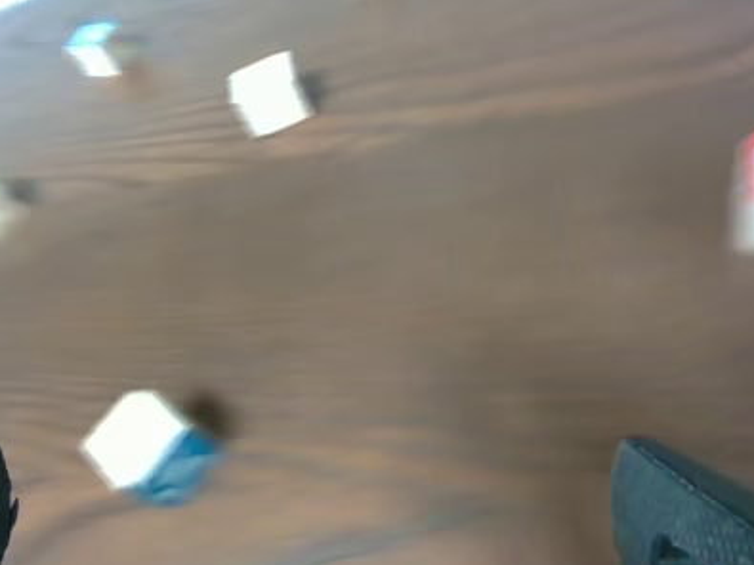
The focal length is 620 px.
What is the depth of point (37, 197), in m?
0.430
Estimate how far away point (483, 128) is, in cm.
30.0
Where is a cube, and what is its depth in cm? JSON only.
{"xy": [270, 100], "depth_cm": 34.9}
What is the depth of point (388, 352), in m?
0.250
